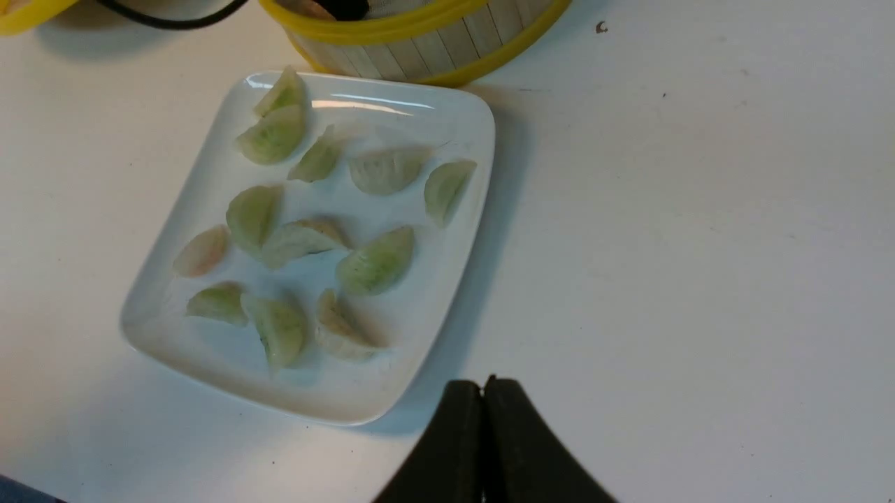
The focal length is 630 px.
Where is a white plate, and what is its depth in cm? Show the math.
Pixel: (337, 392)
Endpoints: (245, 398), (386, 82)
Apparent size = √((386 - 245)² + (398 - 82)²) = 346 px
Real size ≈ 23.7 cm
Depth = focal length · real size / apparent size = 630 · 23.7 / 346 = 43.2 cm
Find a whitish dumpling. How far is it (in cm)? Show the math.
Pixel: (371, 270)
Endpoints: (342, 286), (413, 245)
Apparent size = √((413 - 342)² + (286 - 245)²) = 82 px
Real size ≈ 5.3 cm
Depth = focal length · real size / apparent size = 630 · 5.3 / 82 = 40.7 cm
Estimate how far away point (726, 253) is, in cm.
35.8
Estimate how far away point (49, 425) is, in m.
0.463
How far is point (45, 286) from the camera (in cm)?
51.4
